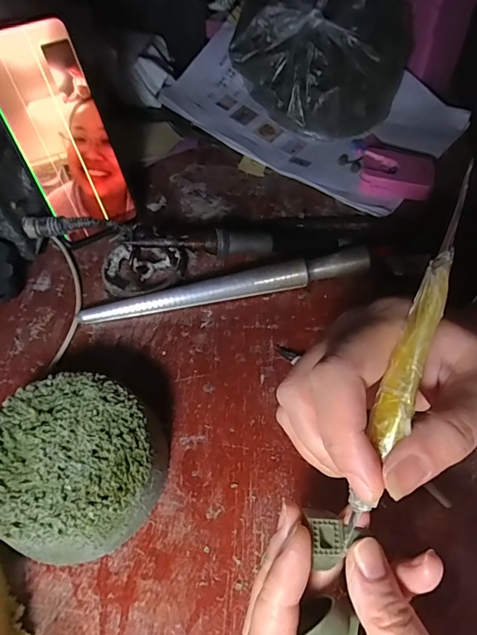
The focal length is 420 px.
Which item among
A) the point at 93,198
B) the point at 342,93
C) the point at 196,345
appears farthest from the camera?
the point at 342,93

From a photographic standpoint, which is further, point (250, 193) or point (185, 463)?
point (250, 193)

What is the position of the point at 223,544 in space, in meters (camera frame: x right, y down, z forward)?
(-0.009, 0.138, 0.248)

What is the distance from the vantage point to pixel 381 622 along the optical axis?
0.142 m

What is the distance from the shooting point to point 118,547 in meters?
0.249

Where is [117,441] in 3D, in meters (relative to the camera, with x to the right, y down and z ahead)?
(-0.069, 0.072, 0.245)

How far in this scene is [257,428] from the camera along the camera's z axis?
0.292 m

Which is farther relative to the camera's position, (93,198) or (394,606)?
(93,198)

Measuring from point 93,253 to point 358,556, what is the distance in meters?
0.335

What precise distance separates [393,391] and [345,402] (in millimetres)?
20

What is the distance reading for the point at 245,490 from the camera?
0.873 ft

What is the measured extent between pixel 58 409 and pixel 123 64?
386mm

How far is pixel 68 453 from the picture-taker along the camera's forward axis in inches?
9.55

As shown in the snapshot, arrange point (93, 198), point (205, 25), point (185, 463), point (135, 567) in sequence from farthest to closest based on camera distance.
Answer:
point (205, 25) → point (93, 198) → point (185, 463) → point (135, 567)

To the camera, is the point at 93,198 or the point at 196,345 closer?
the point at 196,345

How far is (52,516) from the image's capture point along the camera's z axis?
8.87 inches

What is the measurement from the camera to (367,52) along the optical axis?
0.423m

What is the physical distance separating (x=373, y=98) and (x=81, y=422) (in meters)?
0.419

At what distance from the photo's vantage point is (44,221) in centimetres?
37.0

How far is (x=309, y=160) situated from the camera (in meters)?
0.463

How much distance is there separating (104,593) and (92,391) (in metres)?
0.117

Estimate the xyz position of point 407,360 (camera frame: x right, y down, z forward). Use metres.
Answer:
(0.061, 0.016, 0.149)

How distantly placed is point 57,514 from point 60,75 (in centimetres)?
30.9
